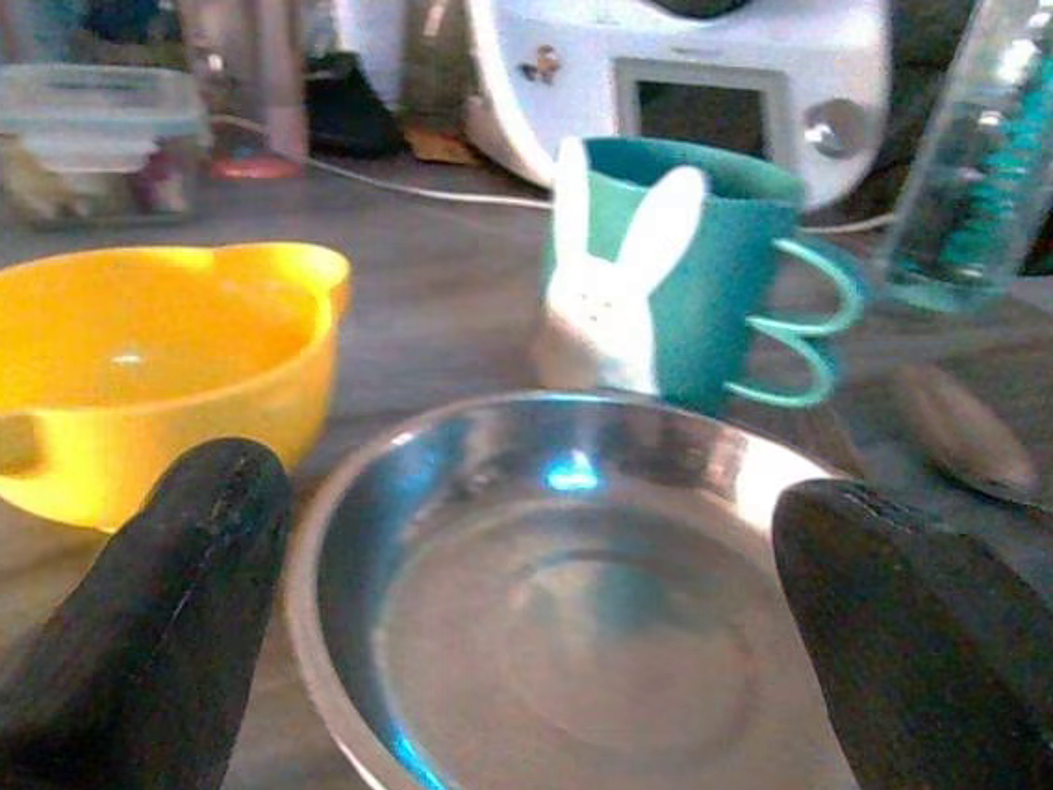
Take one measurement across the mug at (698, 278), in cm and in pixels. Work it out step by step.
Physical span ≈ 10.2 cm
Opposite edges: (545, 258), (865, 301)
Span in pixels = sqrt((865 - 545)^2 + (301 - 258)^2) = 323 px
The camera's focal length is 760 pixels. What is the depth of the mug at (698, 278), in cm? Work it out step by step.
Depth = focal length * physical span / span in pixels = 760 * 10.2 / 323 = 24.0 cm
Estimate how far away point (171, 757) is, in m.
0.07
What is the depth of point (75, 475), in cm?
16.9
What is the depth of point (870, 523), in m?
0.08
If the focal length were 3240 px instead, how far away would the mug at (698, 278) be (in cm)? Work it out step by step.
Depth = focal length * physical span / span in pixels = 3240 * 10.2 / 323 = 102.3 cm
